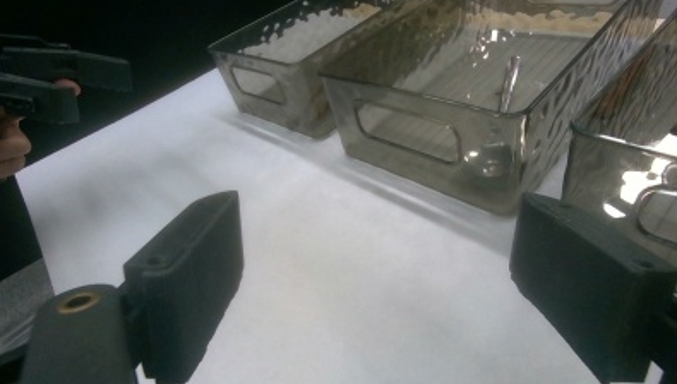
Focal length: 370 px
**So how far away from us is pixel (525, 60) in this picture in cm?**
Depth: 35.6 centimetres.

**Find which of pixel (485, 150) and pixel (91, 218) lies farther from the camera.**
Pixel (91, 218) is further away.

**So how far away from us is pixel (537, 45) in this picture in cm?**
The depth is 37.2 centimetres.

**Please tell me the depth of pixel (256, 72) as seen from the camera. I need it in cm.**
Roughly 34.5 centimetres.

